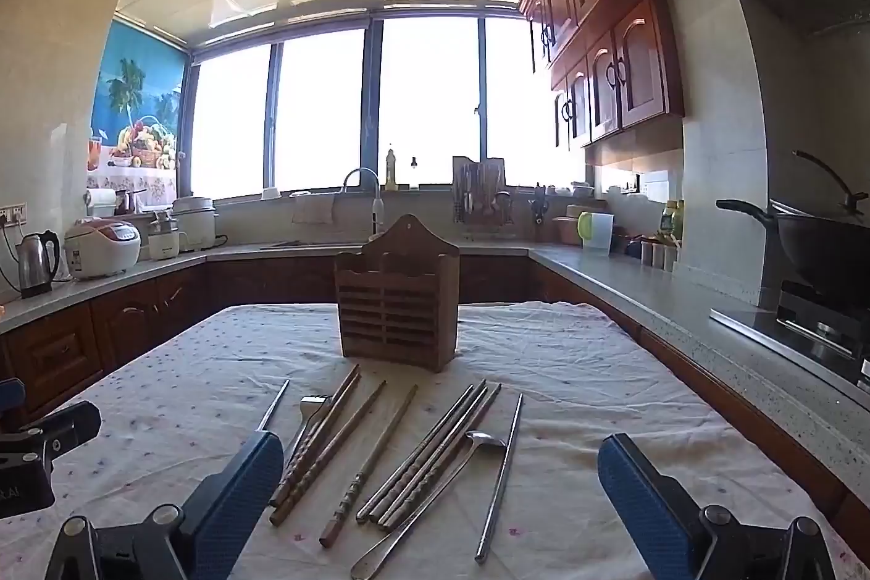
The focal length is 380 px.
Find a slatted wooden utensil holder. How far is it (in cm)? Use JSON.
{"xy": [397, 292], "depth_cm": 45.3}
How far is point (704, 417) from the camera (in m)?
0.319
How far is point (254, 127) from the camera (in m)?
2.013
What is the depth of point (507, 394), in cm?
40.0
